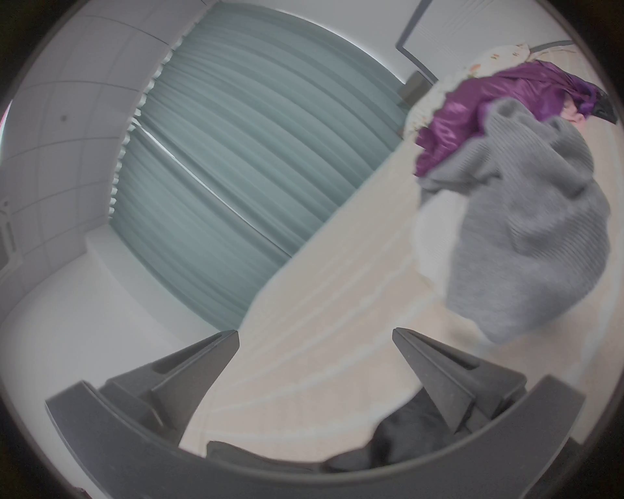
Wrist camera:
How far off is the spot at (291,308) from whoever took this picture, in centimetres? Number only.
48.3
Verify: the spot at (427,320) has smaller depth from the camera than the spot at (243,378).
yes
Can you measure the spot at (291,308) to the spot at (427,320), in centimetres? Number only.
39.9
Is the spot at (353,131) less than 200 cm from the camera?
yes
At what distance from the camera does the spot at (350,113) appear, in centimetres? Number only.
100.1
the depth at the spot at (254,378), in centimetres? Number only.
33.6
